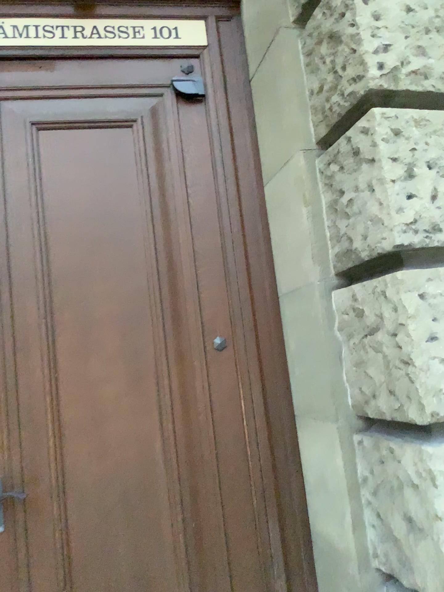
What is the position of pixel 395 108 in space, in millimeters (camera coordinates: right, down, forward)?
(556, -577, 1568)

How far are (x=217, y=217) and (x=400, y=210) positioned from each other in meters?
0.90

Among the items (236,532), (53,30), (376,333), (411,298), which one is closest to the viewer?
(411,298)

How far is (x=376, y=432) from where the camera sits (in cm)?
164

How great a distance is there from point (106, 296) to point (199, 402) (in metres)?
0.59

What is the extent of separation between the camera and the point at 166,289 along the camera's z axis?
2.09m

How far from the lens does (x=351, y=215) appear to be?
5.34ft

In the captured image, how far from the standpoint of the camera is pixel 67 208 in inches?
82.3

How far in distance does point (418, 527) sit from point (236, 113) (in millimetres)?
1782

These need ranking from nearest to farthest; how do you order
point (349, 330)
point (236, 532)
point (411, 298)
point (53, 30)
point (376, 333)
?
point (411, 298)
point (376, 333)
point (349, 330)
point (236, 532)
point (53, 30)

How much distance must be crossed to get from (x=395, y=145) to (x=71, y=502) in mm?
1737

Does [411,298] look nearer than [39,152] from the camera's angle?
Yes

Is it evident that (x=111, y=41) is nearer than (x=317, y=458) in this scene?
No

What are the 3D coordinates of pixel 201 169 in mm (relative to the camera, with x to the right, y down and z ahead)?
(-89, -544, 2213)

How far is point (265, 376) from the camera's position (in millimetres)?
2084

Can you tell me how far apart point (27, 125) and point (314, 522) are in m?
2.01

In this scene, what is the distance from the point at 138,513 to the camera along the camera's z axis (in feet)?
6.38

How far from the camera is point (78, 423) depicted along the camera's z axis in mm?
1960

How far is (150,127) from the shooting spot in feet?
7.25

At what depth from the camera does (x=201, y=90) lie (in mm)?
2242

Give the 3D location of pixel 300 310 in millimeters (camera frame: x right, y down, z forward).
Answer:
(317, 81, 1954)

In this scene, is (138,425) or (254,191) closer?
(138,425)

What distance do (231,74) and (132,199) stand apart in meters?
0.76
